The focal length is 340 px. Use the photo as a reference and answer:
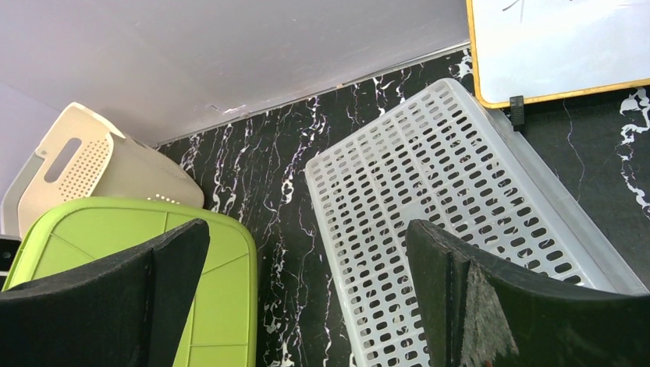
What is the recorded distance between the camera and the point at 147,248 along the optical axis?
3.96 inches

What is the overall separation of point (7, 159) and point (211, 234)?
2.057ft

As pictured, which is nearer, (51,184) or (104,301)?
(104,301)

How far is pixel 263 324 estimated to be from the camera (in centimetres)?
46.9

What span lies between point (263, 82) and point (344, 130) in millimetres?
205

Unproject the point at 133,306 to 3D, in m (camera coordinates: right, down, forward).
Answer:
(-0.050, 0.032, 0.088)

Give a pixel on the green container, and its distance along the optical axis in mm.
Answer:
(220, 292), 405 mm

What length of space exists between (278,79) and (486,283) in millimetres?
592

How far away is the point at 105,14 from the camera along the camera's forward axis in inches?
21.25

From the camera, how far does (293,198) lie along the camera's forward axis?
0.53 meters

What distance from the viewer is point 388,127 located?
0.36 m

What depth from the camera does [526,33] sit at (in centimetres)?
35.4

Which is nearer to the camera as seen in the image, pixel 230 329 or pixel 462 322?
pixel 462 322

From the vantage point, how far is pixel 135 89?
70.2 centimetres

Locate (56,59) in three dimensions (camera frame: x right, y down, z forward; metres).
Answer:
(-0.522, -0.241, 0.653)

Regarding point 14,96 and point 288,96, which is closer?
point 288,96

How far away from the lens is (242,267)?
0.42m

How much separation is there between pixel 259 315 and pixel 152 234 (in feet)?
0.63

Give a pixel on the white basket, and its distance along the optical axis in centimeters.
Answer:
(446, 191), 30.2 centimeters
